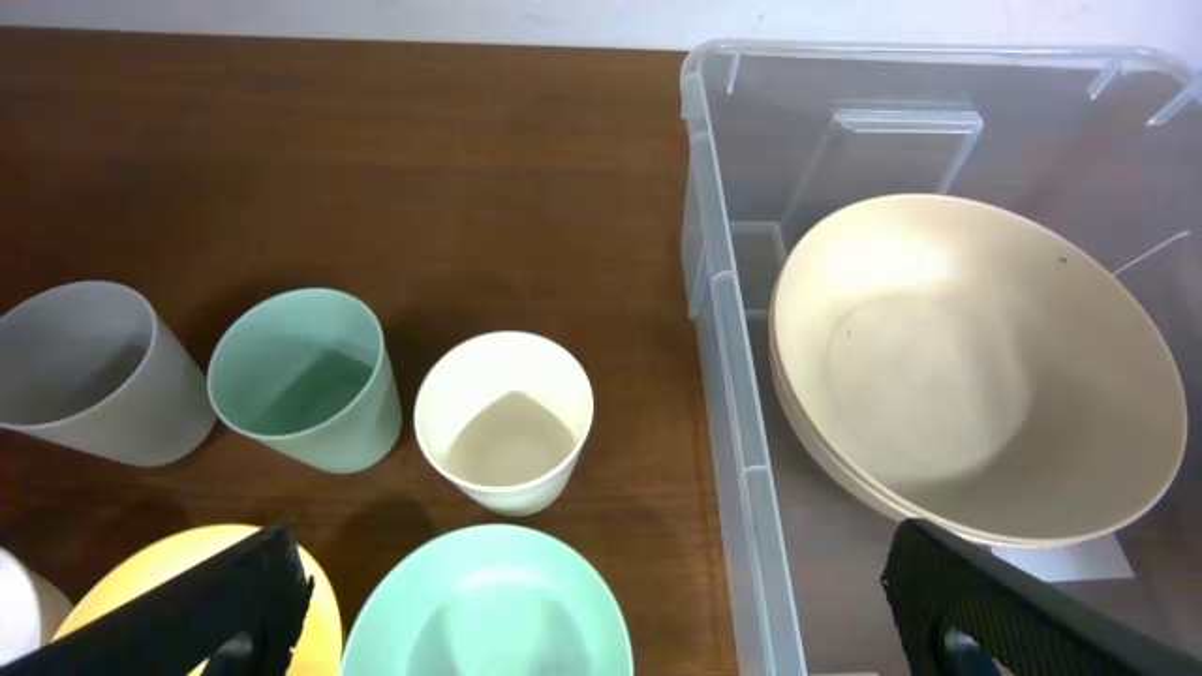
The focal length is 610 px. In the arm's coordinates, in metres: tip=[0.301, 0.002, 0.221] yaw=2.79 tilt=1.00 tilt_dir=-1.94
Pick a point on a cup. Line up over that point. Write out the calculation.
Cup: at (303, 387)
Spot straight below the gripper: (583, 658)
Error right in the image ≈ -0.158 m
Error up in the image ≈ 0.131 m
Image right, in the arm's axes = (cos(yaw), sin(yaw)) = (cos(2.79), sin(2.79)) = (-0.939, 0.344)
Image up, in the arm's axes = (-sin(yaw), cos(yaw)) = (-0.344, -0.939)
Move = error right × image right + error up × image up = -0.158 × (-0.939, 0.344) + 0.131 × (-0.344, -0.939) = (0.103, -0.177) m
Target = tip + move = (0.301, 0.002) + (0.103, -0.177) = (0.404, -0.175) m
Length of the move = √(0.103² + (-0.177)²) = 0.205 m
Lined up before moving (within 0.02 m)? 0.205 ≥ 0.02, so no
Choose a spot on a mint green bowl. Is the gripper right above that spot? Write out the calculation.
Mint green bowl: at (494, 607)
Spot straight below the gripper: (583, 658)
Error right in the image ≈ -0.044 m
Error up in the image ≈ 0.022 m
Image right, in the arm's axes = (cos(yaw), sin(yaw)) = (cos(2.79), sin(2.79)) = (-0.939, 0.344)
Image up, in the arm's axes = (-sin(yaw), cos(yaw)) = (-0.344, -0.939)
Move = error right × image right + error up × image up = -0.044 × (-0.939, 0.344) + 0.022 × (-0.344, -0.939) = (0.034, -0.036) m
Target = tip + move = (0.301, 0.002) + (0.034, -0.036) = (0.335, -0.034) m
Length of the move = √(0.034² + (-0.036)²) = 0.050 m
Lined up (within 0.02 m)? 0.050 ≥ 0.02, so no
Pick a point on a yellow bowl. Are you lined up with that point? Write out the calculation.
Yellow bowl: at (181, 551)
Spot straight below the gripper: (583, 658)
Error right in the image ≈ -0.181 m
Error up in the image ≈ 0.038 m
Image right, in the arm's axes = (cos(yaw), sin(yaw)) = (cos(2.79), sin(2.79)) = (-0.939, 0.344)
Image up, in the arm's axes = (-sin(yaw), cos(yaw)) = (-0.344, -0.939)
Move = error right × image right + error up × image up = -0.181 × (-0.939, 0.344) + 0.038 × (-0.344, -0.939) = (0.157, -0.098) m
Target = tip + move = (0.301, 0.002) + (0.157, -0.098) = (0.458, -0.096) m
Length of the move = √(0.157² + (-0.098)²) = 0.185 m
Lined up (within 0.02 m)? 0.185 ≥ 0.02, so no
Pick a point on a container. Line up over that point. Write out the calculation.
Container: at (1048, 132)
Spot straight below the gripper: (583, 658)
Error right in the image ≈ 0.272 m
Error up in the image ≈ 0.277 m
Image right, in the arm's axes = (cos(yaw), sin(yaw)) = (cos(2.79), sin(2.79)) = (-0.939, 0.344)
Image up, in the arm's axes = (-sin(yaw), cos(yaw)) = (-0.344, -0.939)
Move = error right × image right + error up × image up = 0.272 × (-0.939, 0.344) + 0.277 × (-0.344, -0.939) = (-0.351, -0.167) m
Target = tip + move = (0.301, 0.002) + (-0.351, -0.167) = (-0.050, -0.165) m
Length of the move = √((-0.351)² + (-0.167)²) = 0.389 m
Lined up before moving (within 0.02 m)? 0.389 ≥ 0.02, so no
